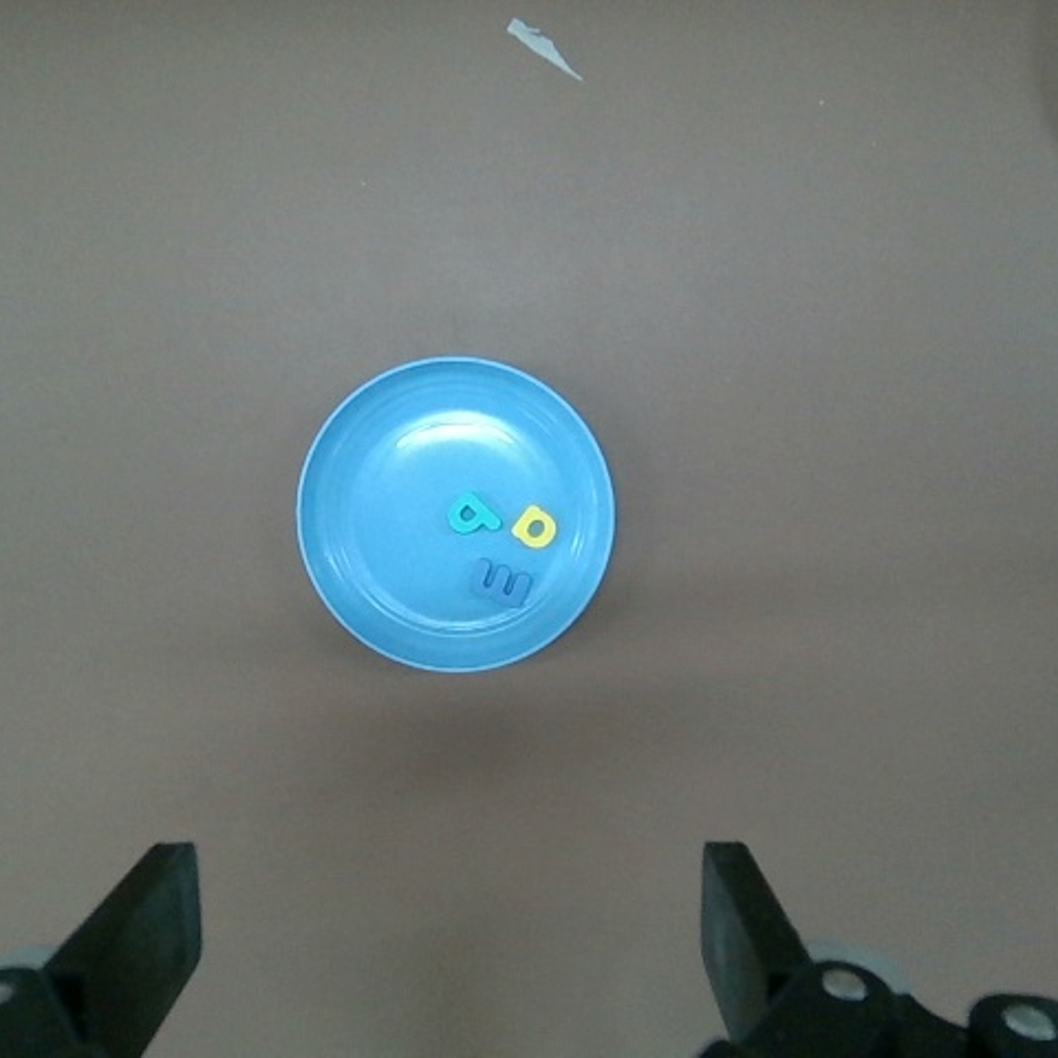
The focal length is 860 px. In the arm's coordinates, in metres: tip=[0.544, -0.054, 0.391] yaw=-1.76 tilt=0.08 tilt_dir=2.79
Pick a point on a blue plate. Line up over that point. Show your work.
Blue plate: pixel (459, 516)
Spot straight below the gripper: (499, 534)
Gap right in the image ≈ -0.026 m
Gap up in the image ≈ 0.012 m
Image right, in the arm's axes = (cos(yaw), sin(yaw)) = (cos(-1.76), sin(-1.76)) = (-0.188, -0.982)
Image up, in the arm's axes = (-sin(yaw), cos(yaw)) = (0.982, -0.188)
Move = gap right * image right + gap up * image up = -0.026 * (-0.188, -0.982) + 0.012 * (0.982, -0.188) = (0.017, 0.023) m
Target = tip + move = (0.544, -0.054) + (0.017, 0.023) = (0.561, -0.031) m
Length of the move = sqrt(0.017^2 + 0.023^2) = 0.029 m
Lined up already (within 0.02 m)? 0.029 >= 0.02, so no
